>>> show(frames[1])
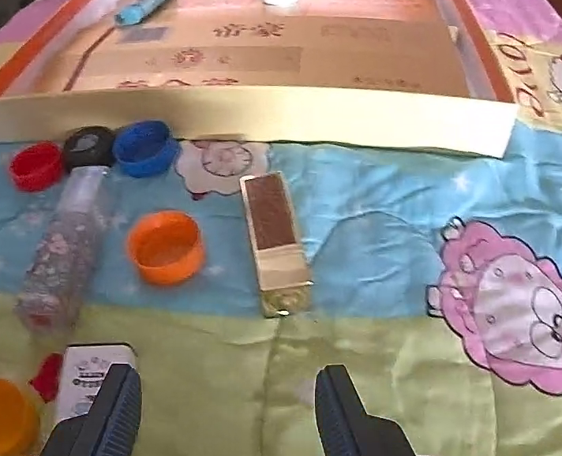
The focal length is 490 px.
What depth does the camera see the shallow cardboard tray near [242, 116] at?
Approximately 23.3 centimetres

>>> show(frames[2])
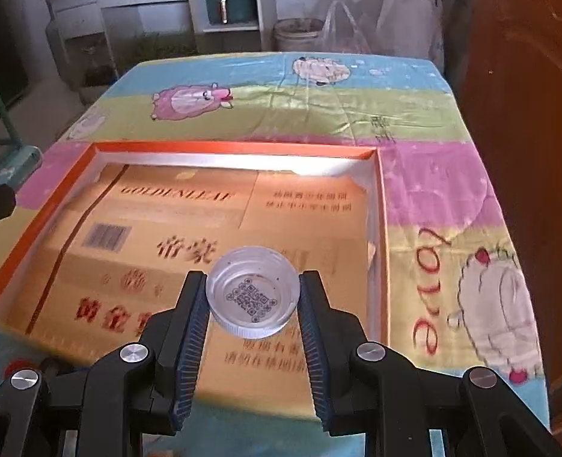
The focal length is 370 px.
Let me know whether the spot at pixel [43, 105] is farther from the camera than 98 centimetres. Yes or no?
Yes

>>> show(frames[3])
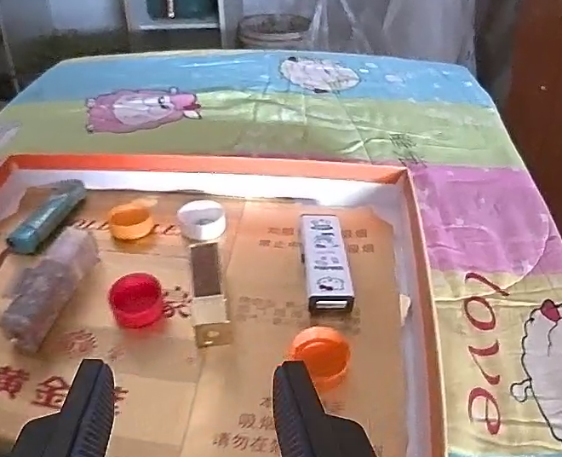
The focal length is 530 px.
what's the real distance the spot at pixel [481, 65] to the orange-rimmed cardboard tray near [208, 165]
Approximately 138.5 centimetres

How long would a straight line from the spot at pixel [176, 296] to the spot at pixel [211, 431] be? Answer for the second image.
Approximately 10.4 centimetres

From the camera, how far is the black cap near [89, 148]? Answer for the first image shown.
Approximately 23.4 centimetres

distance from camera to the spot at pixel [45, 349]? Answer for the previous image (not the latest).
Approximately 21.9 centimetres

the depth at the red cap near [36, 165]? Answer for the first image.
Approximately 24.0 centimetres

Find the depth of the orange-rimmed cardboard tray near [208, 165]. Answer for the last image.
Approximately 36.2 centimetres

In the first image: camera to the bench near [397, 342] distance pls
Approximately 16.6 centimetres

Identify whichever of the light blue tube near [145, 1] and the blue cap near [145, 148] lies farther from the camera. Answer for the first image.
The light blue tube

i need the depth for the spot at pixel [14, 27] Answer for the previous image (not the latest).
Approximately 194.4 centimetres

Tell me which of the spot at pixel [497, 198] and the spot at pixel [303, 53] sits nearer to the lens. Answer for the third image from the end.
The spot at pixel [497, 198]

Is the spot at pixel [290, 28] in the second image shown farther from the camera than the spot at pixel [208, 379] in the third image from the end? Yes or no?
Yes

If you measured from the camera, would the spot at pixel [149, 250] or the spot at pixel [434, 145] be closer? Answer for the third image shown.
The spot at pixel [149, 250]

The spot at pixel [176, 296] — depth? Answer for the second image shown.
Approximately 26.1 centimetres

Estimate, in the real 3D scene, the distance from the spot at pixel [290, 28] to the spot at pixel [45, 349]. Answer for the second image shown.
Approximately 184.4 centimetres

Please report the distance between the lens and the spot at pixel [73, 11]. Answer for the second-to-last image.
Approximately 147.4 centimetres

